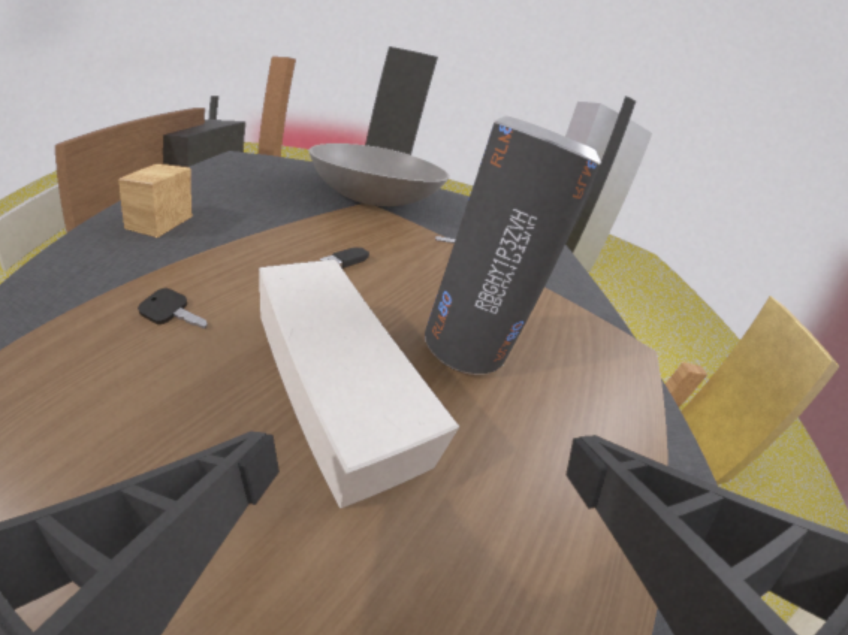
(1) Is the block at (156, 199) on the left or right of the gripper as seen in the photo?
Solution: Left.
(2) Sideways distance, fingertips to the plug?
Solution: Left: 5.7 cm.
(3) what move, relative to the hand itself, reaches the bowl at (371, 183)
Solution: Left: 5.3 cm, then up: 14.3 cm, then forward: 25.3 cm.
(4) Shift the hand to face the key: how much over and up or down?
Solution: Left: 15.0 cm, then up: 3.3 cm.
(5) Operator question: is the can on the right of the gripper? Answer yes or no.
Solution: Yes.
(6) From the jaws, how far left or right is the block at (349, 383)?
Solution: Left: 2.7 cm.
